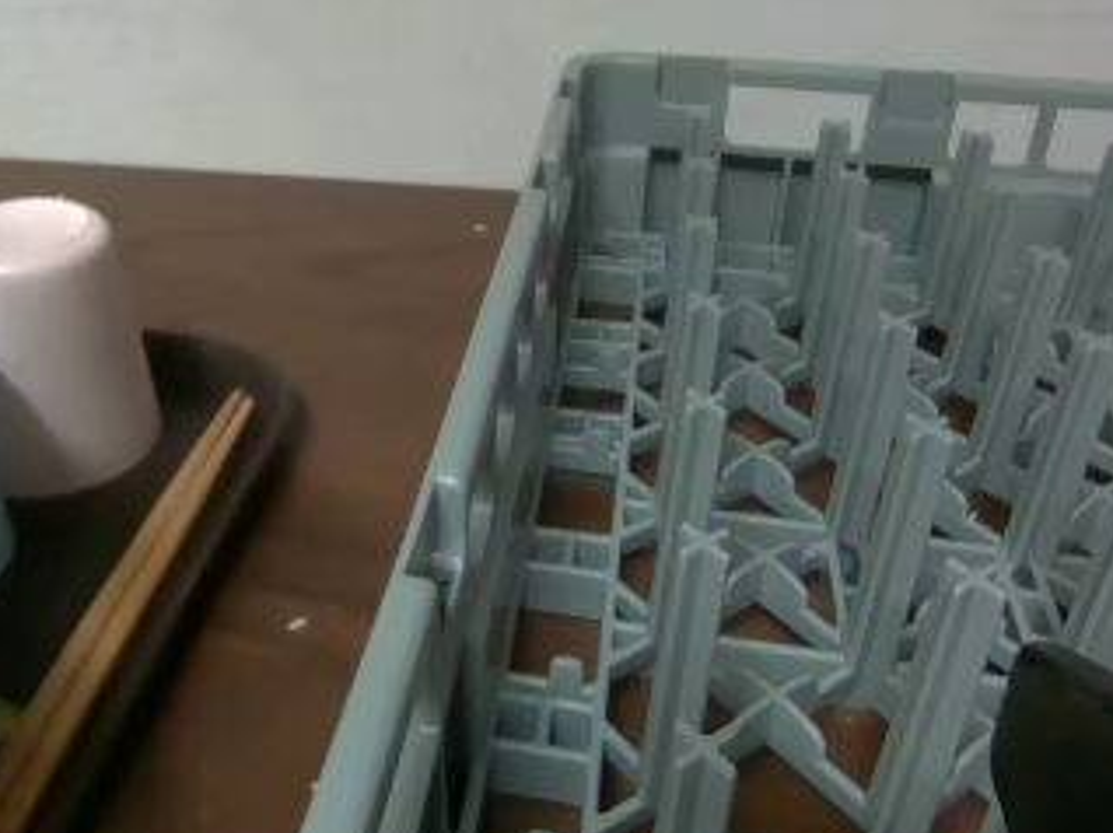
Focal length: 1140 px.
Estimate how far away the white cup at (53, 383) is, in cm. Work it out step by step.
Actual span: about 10.2 cm
Edges: (7, 199), (80, 491)
Span in pixels = sqrt((80 - 7)^2 + (491 - 199)^2) = 301 px
Depth = focal length * actual span / span in pixels = 1140 * 10.2 / 301 = 38.6 cm
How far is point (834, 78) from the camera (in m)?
0.472
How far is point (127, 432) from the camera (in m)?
0.395
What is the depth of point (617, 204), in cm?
49.3
